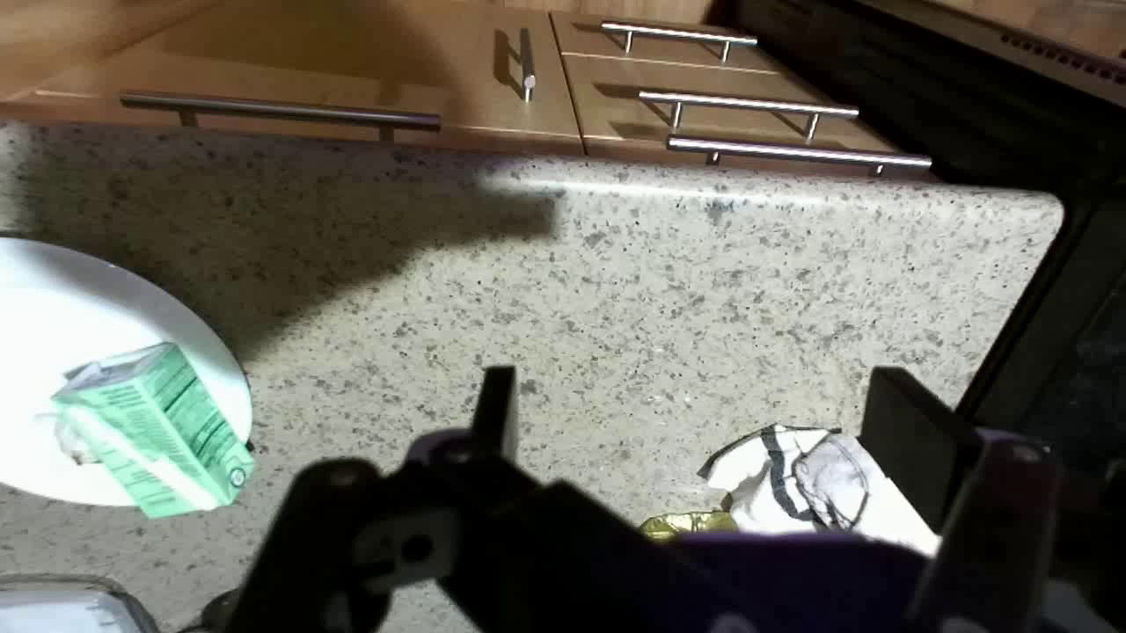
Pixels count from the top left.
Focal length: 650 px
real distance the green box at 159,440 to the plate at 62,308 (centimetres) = 10
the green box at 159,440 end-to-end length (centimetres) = 12
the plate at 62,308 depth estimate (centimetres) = 40
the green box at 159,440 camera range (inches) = 16
